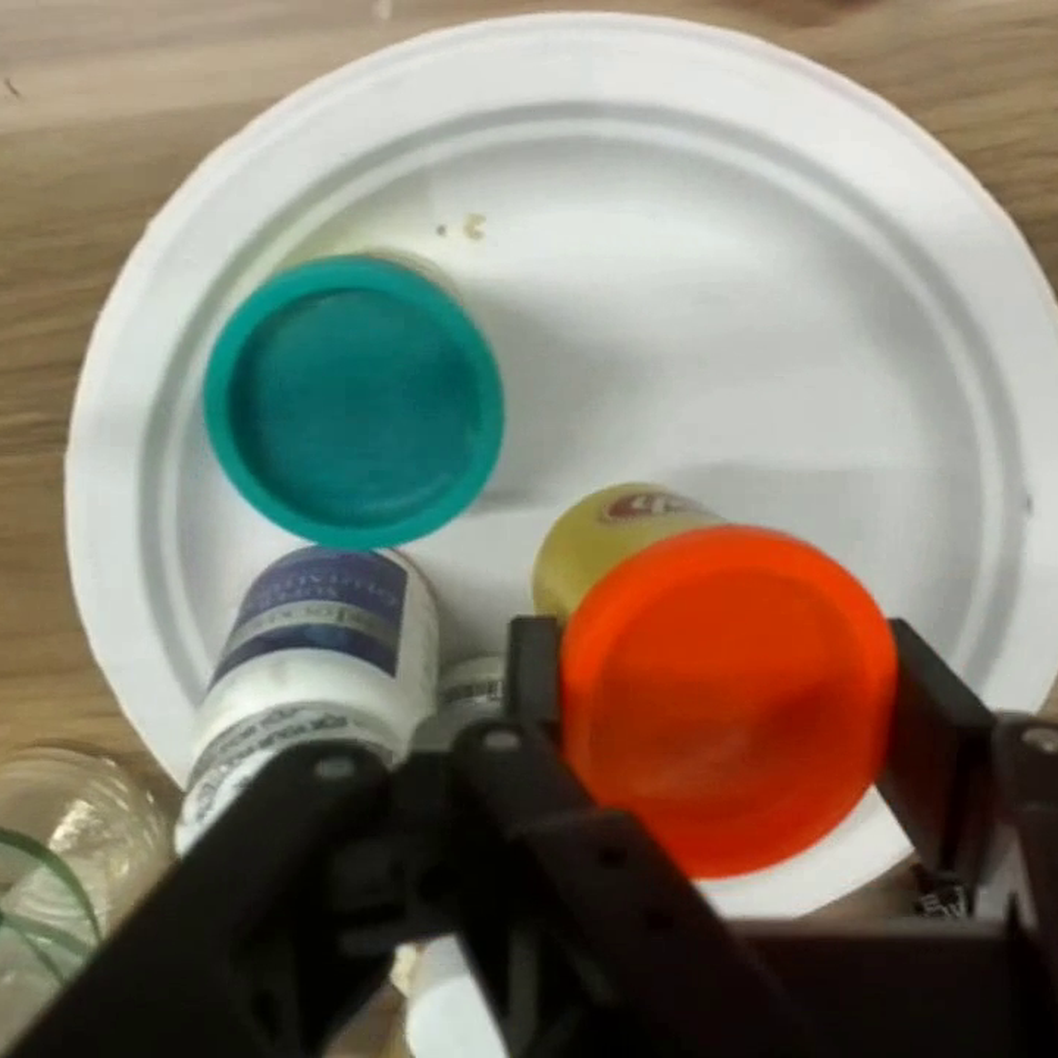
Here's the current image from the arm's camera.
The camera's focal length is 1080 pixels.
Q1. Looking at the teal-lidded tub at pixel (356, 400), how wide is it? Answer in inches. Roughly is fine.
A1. Approximately 2 inches.

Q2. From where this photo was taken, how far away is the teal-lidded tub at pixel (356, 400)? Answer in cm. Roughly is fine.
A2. The camera is 19 centimeters from the teal-lidded tub at pixel (356, 400).

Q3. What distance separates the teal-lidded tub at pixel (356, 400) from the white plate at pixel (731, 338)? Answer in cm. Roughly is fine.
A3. About 9 centimeters apart.

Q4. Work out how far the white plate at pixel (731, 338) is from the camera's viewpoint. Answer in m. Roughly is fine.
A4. 0.23 meters, roughly.

